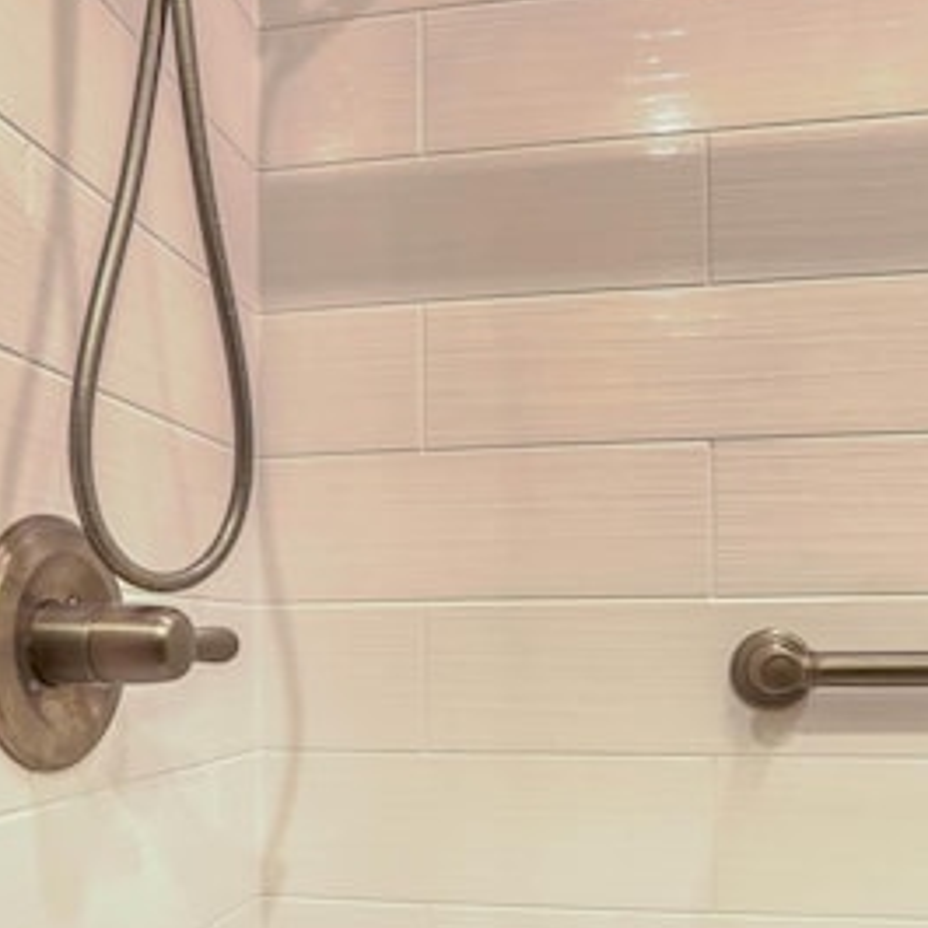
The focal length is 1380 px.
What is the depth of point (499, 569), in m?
1.010
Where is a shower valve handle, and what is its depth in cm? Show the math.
Position in the image: (124, 646)
Edge pixels: (33, 646), (239, 642)
Apparent span = sqrt((239 - 33)**2 + (646 - 642)**2) = 206 px
Actual span ~ 11.0 cm
Depth = focal length * actual span / apparent span = 1380 * 11.0 / 206 = 73.7 cm
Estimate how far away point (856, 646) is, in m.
0.963
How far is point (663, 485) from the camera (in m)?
0.985
